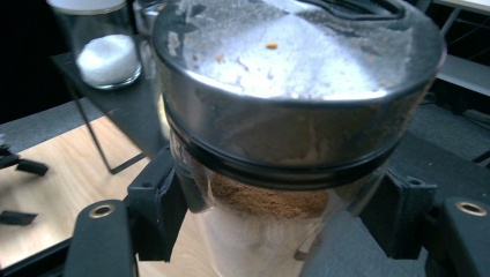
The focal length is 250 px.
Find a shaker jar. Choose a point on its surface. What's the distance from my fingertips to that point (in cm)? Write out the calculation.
Where the fingertips would meet: pixel (264, 153), depth ≈ 11.2 cm
Shaker jar: pixel (93, 20), depth ≈ 22.6 cm
Ahead = object depth - fingertip depth = 22.6 - 11.2 = 11.4 cm
Right of the fingertips ≈ -14.6 cm
Down from the fingertips ≈ -11.4 cm
Total distance = sqrt(ahead^2 + right^2 + down^2) = sqrt(11.4^2 + (-14.6)^2 + (-11.4)^2) = 21.8 cm
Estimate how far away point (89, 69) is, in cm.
24.8
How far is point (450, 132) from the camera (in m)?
1.660
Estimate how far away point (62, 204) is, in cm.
39.1
